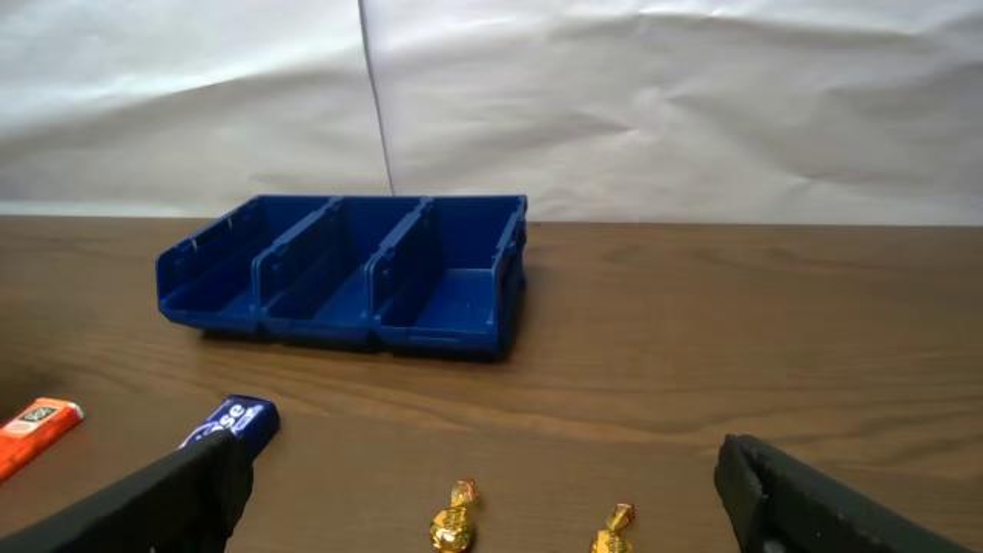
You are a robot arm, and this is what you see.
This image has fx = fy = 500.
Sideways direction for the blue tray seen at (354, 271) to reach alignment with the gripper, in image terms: right.
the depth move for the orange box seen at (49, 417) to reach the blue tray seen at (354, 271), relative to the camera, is farther
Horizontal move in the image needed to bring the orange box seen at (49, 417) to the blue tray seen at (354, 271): right.
